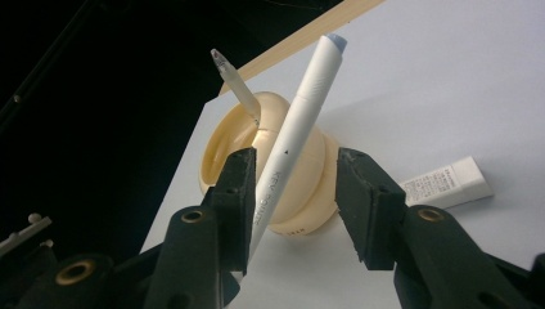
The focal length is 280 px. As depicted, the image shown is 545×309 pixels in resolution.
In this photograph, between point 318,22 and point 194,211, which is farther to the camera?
point 318,22

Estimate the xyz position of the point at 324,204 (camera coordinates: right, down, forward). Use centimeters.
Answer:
(4.1, 4.0, 22.0)

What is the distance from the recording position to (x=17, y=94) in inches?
36.88

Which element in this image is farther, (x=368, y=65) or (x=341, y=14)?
(x=341, y=14)

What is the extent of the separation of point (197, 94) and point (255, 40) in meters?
0.458

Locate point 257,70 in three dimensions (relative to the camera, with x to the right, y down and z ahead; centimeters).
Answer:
(-2.9, -17.0, 56.8)

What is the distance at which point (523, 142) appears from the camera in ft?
0.527

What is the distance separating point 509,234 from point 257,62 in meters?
0.526

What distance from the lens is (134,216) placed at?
1115 mm

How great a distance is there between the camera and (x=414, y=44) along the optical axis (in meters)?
0.258

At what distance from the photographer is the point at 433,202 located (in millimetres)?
167

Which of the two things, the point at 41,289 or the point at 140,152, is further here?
the point at 140,152

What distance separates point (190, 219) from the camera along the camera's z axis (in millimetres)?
62

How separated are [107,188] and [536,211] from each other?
1.205m

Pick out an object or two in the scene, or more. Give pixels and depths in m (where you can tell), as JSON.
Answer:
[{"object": "cream ribbed cup", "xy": [309, 187], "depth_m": 0.208}, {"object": "short white tube", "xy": [446, 184], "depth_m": 0.162}, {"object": "pen", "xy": [298, 121]}]

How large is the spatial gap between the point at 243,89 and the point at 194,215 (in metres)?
0.155

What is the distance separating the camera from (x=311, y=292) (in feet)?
0.721

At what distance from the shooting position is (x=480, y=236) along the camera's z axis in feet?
0.511
